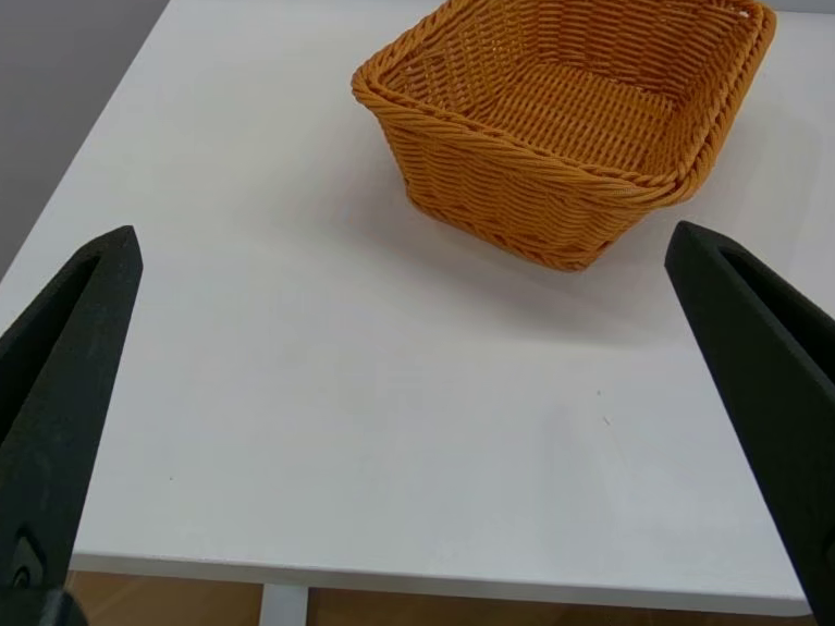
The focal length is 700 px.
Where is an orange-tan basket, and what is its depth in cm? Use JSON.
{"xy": [553, 96], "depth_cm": 54.8}
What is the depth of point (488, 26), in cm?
50.3
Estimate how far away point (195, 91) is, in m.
0.54
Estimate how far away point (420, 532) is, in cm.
29.8
